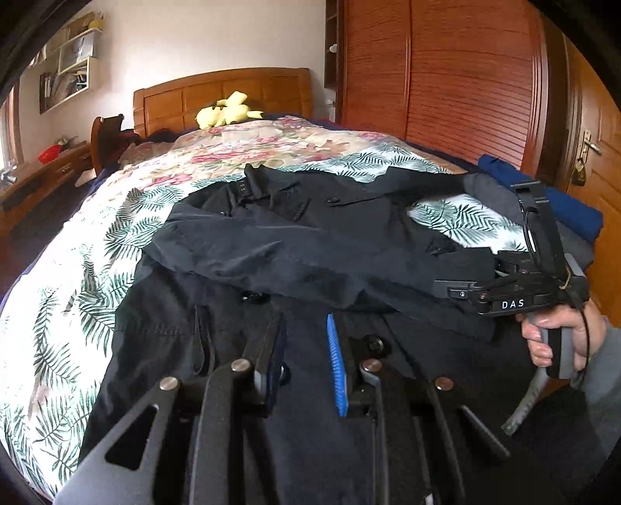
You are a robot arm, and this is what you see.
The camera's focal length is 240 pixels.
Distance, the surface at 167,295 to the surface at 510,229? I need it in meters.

0.613 m

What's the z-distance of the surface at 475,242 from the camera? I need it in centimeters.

36.0 cm

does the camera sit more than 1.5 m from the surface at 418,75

no

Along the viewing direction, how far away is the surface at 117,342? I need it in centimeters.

15.9 cm

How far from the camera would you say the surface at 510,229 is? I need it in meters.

0.370 m

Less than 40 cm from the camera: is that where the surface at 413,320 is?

yes

